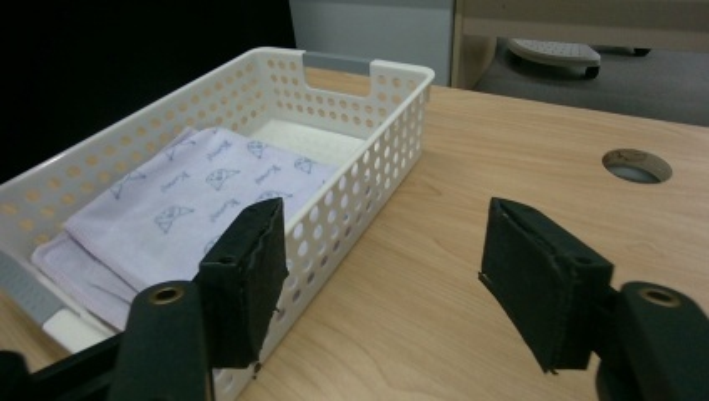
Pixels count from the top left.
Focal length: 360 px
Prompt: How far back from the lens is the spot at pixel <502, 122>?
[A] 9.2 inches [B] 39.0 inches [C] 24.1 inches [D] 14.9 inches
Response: D

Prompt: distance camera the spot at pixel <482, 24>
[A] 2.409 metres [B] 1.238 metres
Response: B

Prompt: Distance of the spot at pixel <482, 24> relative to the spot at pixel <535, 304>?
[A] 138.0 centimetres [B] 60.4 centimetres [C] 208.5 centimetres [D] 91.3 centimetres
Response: A

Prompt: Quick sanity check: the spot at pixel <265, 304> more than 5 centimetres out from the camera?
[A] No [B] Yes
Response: B

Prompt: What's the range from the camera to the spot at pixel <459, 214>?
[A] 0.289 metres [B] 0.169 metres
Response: A

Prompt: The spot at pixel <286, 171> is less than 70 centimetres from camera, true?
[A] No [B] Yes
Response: B

